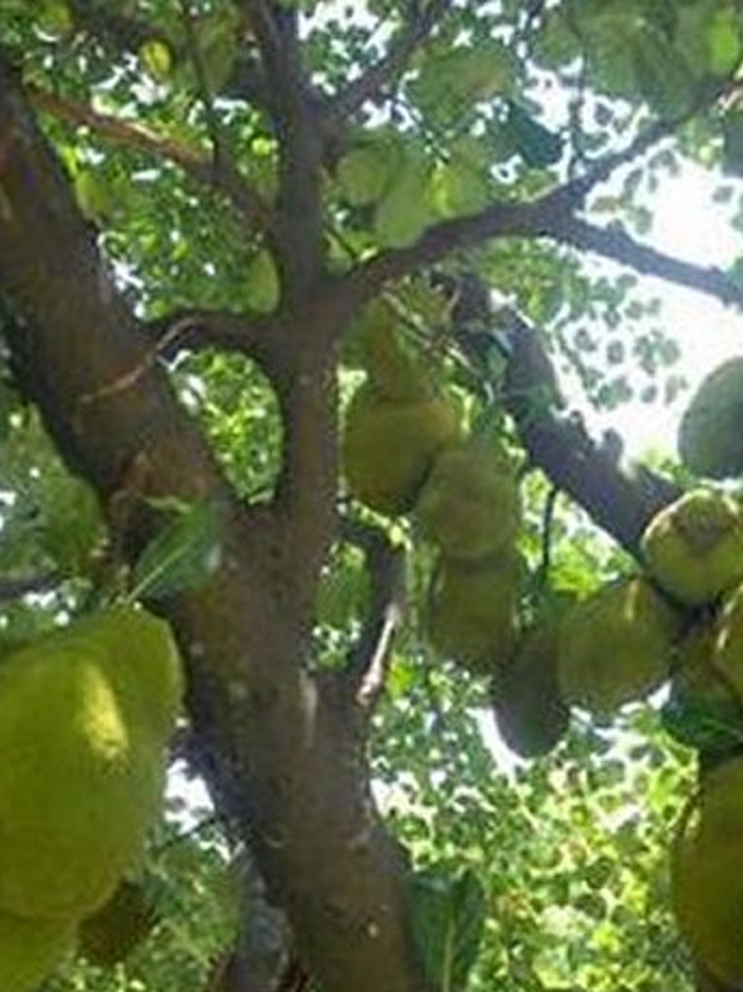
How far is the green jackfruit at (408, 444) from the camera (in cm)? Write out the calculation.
Opposite edges: (395, 397), (395, 518)
Physical size ~ 11.8 cm
Size in the image = 518 - 397 = 121 px
Focal length ~ 2150 px
Distance from the camera = focal length * physical size / size in the image = 2150 * 11.8 / 121 = 209.7 cm
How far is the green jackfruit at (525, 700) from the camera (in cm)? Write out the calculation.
Opposite edges: (523, 630), (546, 755)
Physical size ~ 12.9 cm
Size in the image = sqrt((546 - 523)**2 + (755 - 630)**2) = 127 px
Distance from the camera = focal length * physical size / size in the image = 2150 * 12.9 / 127 = 218.4 cm
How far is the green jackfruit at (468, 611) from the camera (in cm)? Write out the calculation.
Opposite edges: (481, 558), (481, 674)
Physical size ~ 11.5 cm
Size in the image = 674 - 558 = 116 px
Distance from the camera = focal length * physical size / size in the image = 2150 * 11.5 / 116 = 213.1 cm
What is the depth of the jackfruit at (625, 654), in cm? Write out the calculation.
Opposite edges: (617, 581), (616, 712)
Physical size ~ 12.1 cm
Size in the image = sqrt((617 - 616)**2 + (712 - 581)**2) = 131 px
Distance from the camera = focal length * physical size / size in the image = 2150 * 12.1 / 131 = 198.6 cm
